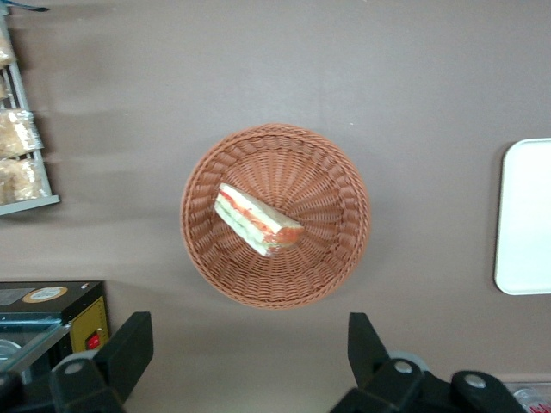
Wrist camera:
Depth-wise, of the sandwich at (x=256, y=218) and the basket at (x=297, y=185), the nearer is the sandwich.
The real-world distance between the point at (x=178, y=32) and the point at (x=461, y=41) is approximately 0.440 metres.
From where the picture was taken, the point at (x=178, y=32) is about 0.522 metres away.
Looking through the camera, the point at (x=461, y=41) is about 0.513 metres away.
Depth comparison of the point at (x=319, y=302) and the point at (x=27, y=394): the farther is the point at (x=319, y=302).
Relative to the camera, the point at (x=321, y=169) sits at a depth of 0.538 metres.
